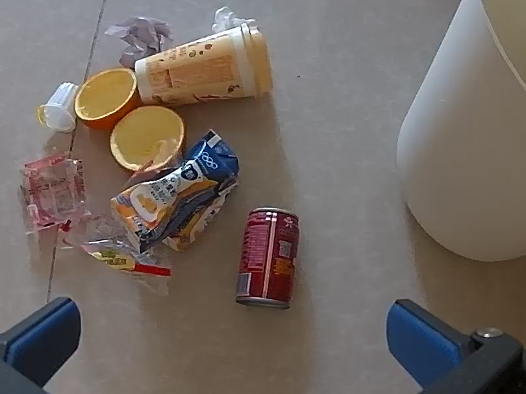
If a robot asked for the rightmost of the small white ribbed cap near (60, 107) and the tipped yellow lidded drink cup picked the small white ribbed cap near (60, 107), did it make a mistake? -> yes
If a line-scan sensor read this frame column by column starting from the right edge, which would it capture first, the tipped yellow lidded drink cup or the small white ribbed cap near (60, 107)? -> the tipped yellow lidded drink cup
